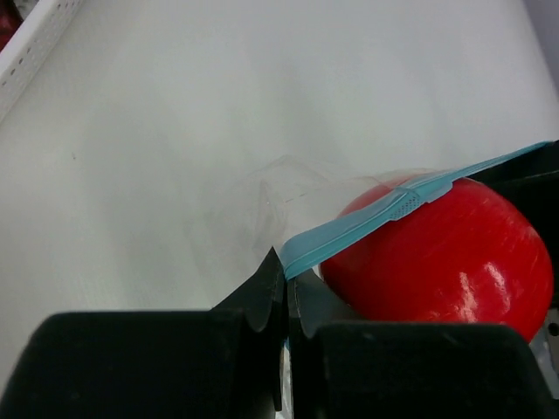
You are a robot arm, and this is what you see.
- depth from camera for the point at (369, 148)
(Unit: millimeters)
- Approx. 438 mm.
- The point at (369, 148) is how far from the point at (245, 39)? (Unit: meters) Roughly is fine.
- Approx. 0.20 m.
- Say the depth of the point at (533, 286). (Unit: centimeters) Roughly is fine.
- Approx. 11 cm.
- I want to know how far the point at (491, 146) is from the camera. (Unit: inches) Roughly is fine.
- Approx. 20 in.
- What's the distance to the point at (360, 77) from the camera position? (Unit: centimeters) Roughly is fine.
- Approx. 45 cm.
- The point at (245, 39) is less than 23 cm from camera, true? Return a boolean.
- False
